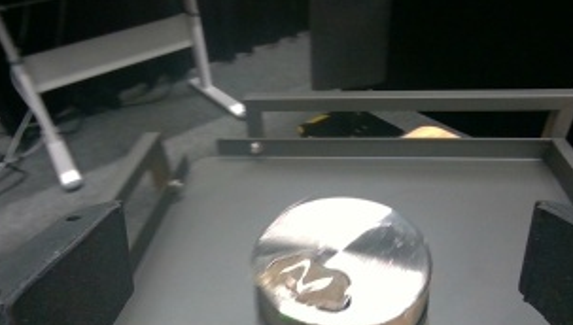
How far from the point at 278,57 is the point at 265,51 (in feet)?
0.448

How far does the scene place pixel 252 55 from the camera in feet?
8.792

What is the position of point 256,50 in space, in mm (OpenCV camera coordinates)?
(-197, -729, 2719)

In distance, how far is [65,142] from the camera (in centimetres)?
191.9

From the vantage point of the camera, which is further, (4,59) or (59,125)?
(59,125)

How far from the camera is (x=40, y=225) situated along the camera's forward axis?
56.83 inches

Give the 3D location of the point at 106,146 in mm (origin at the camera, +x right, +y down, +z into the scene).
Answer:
(-815, -71, 1872)

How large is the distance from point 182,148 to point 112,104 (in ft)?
2.039

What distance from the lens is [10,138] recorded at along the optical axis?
6.371ft

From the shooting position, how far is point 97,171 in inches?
67.61

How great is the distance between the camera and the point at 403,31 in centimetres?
122.8

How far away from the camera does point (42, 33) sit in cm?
183.1

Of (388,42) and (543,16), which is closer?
(543,16)

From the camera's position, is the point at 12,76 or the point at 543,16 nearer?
the point at 543,16

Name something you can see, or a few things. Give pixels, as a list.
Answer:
- jar (341,303)

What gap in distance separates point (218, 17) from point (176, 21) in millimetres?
347

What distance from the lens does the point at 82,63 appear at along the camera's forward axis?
1.839 m

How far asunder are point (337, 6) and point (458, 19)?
342 mm
